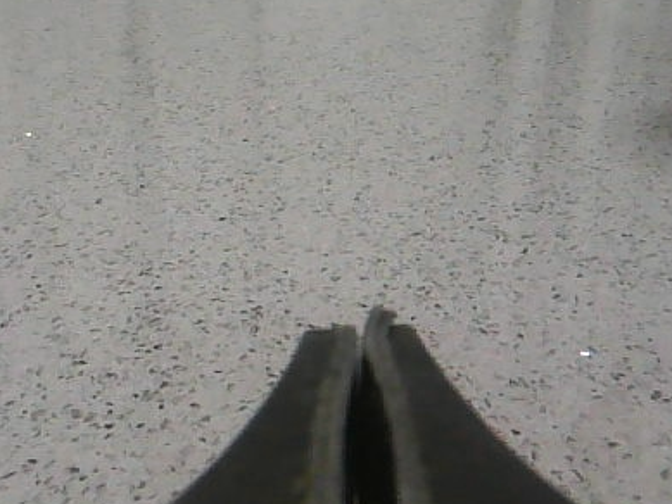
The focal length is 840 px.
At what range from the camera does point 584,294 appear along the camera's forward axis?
251 mm

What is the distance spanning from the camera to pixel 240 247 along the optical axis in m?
0.280

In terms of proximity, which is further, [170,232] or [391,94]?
[391,94]

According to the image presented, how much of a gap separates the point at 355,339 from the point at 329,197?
19.3cm

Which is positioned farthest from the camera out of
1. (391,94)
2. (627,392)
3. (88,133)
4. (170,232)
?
(391,94)

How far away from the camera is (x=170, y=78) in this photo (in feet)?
1.363

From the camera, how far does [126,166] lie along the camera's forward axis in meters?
0.333

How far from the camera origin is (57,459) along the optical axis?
20.4 centimetres

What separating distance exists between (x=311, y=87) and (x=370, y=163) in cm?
8.8

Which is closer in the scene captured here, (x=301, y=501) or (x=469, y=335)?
(x=301, y=501)

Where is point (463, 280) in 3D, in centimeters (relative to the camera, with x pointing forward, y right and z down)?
(25.9, 3.9, 0.9)

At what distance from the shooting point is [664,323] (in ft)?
0.785

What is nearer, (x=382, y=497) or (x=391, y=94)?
(x=382, y=497)

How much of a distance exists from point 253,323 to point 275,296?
0.56 inches

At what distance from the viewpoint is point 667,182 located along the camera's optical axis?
1.014 ft

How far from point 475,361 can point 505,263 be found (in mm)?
50

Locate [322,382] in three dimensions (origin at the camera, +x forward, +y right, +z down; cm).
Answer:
(10.2, -0.2, 1.5)

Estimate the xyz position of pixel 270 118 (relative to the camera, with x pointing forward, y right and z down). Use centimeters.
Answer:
(37.0, -2.9, -5.9)

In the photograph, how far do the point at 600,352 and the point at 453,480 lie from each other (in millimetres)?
163

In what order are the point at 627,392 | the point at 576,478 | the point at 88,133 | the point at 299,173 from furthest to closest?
1. the point at 88,133
2. the point at 299,173
3. the point at 627,392
4. the point at 576,478

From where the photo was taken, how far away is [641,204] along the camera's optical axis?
11.65 inches

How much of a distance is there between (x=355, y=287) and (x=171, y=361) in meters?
0.059

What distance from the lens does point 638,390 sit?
21.6 cm
